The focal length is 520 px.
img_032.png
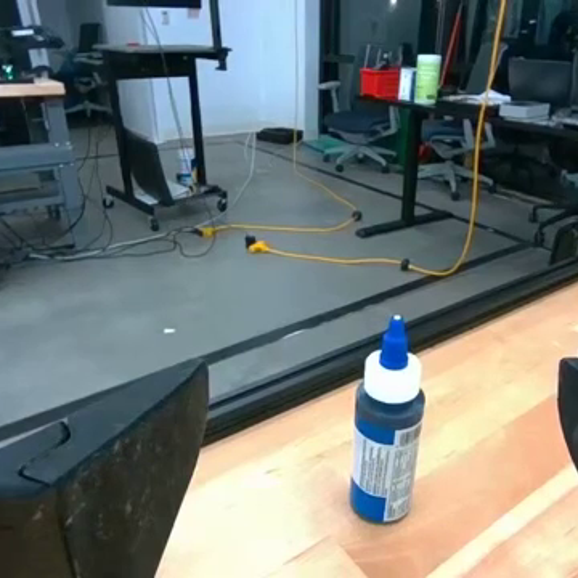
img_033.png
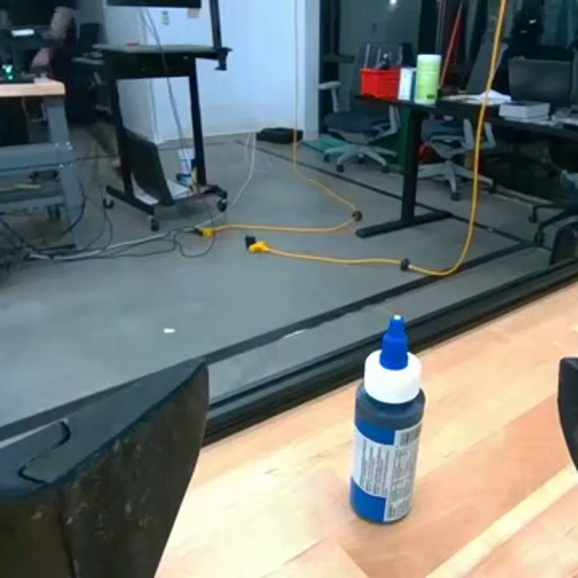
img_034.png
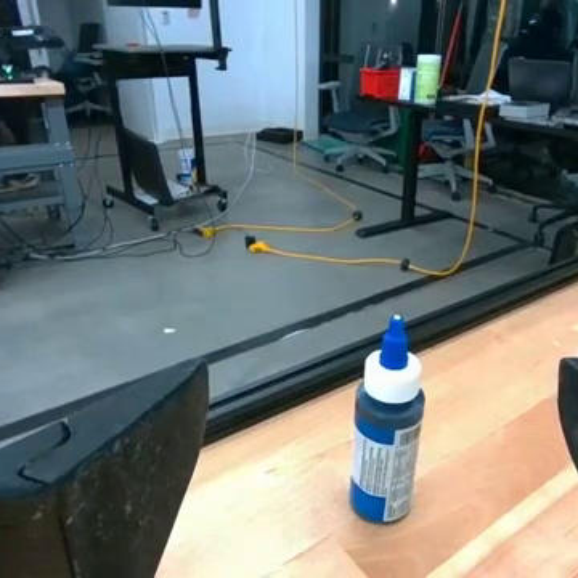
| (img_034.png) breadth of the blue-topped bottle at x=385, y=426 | 3.2 centimeters |
